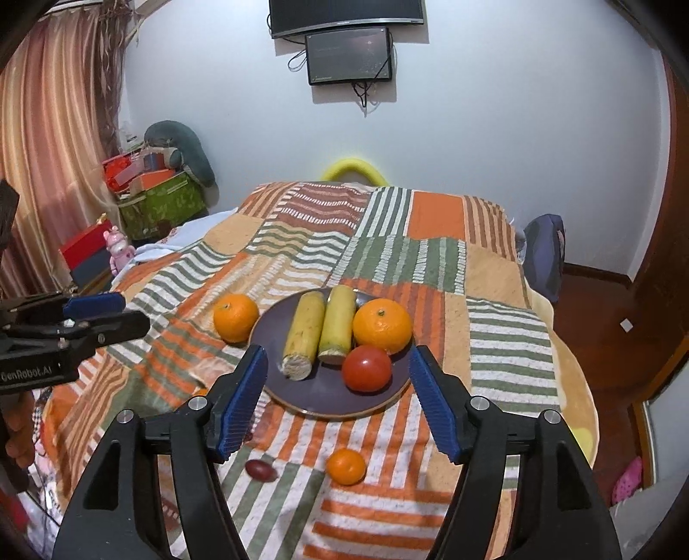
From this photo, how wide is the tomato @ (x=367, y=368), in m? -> approximately 0.048 m
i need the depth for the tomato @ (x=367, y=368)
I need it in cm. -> approximately 23.8 cm
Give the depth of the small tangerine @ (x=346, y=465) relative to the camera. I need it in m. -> approximately 0.183 m
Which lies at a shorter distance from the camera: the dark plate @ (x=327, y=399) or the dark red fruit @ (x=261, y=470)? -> the dark red fruit
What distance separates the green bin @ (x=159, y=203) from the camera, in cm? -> approximately 120.3 cm
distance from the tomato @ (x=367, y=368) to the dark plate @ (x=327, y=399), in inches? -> approximately 2.0 in
